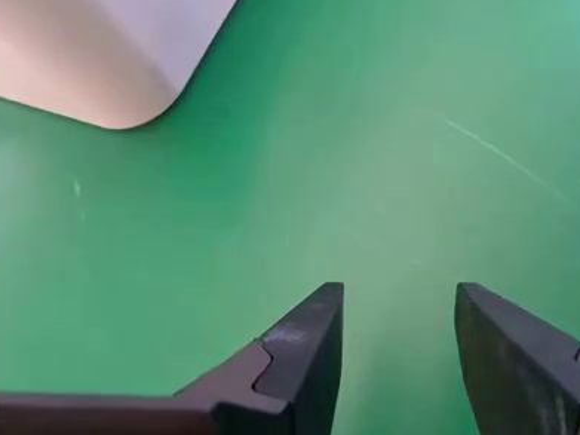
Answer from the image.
From where the picture was taken, the point at 3,362 is about seventeen centimetres away.
The distance from the camera to the point at 484,21 comes out to seventeen centimetres.
From the viewpoint of this photo, the point at 475,248 is fourteen centimetres away.
The z-distance from the camera to the point at 284,327 is eight centimetres.
